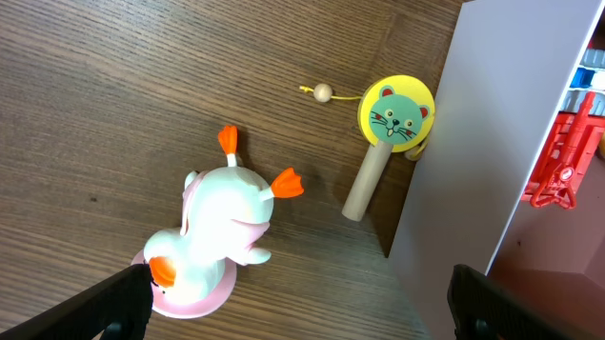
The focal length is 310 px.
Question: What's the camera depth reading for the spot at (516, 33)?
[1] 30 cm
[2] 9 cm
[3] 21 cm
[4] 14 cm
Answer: 4

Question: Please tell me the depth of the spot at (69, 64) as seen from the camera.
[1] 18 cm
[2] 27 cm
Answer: 1

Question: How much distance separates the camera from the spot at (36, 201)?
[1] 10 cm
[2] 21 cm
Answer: 2

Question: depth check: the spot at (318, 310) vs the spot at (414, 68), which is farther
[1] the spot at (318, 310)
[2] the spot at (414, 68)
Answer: 1

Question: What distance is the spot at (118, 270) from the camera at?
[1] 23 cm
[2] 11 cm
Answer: 1

